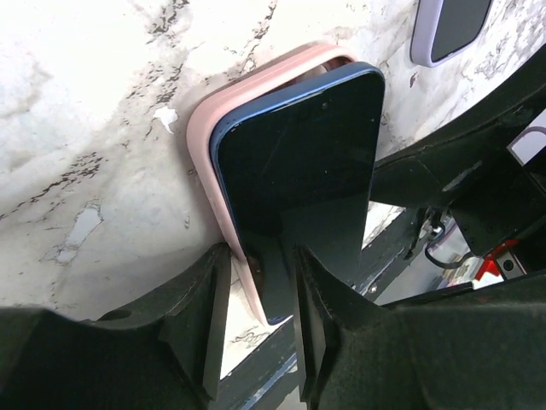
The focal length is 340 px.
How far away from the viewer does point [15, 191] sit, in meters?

roughly 0.083 meters

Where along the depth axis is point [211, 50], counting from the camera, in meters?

roughly 0.104 meters

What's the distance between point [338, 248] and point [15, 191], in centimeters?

roughly 14.1 centimeters

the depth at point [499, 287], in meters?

roughly 0.123 meters

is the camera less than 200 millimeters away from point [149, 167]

yes

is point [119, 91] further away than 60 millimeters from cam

yes

